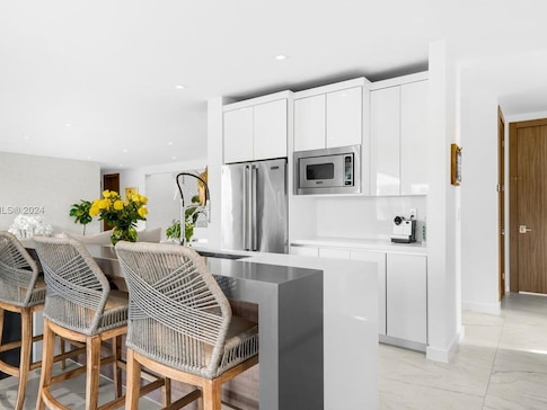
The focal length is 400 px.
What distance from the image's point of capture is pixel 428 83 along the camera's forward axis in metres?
3.34

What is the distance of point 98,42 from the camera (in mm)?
2974

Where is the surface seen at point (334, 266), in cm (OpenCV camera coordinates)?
(28, 28, 181)

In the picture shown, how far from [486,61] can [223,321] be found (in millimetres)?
3424

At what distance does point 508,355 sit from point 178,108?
4.30 meters

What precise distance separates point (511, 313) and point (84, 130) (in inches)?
246

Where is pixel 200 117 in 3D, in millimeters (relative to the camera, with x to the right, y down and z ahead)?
(-1023, -1213, 5503)

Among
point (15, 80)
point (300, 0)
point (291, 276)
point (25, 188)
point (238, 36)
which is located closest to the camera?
point (291, 276)

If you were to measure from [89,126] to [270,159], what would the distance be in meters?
3.35

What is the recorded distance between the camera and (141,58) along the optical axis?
332 centimetres

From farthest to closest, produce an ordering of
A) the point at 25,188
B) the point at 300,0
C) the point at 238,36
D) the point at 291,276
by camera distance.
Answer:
the point at 25,188, the point at 238,36, the point at 300,0, the point at 291,276

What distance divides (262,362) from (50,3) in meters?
2.45

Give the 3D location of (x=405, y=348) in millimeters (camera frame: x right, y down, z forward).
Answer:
(1087, 1189, 3299)

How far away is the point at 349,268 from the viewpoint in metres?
1.81

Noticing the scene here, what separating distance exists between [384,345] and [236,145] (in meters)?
2.45

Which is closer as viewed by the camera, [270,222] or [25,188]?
[270,222]

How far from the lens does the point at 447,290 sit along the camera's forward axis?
10.2 ft

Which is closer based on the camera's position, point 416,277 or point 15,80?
point 416,277

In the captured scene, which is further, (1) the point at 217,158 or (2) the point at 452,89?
(1) the point at 217,158

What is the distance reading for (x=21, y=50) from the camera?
10.1 feet

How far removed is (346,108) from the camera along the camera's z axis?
369cm

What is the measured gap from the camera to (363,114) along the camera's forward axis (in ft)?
11.8

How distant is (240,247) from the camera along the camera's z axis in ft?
13.4
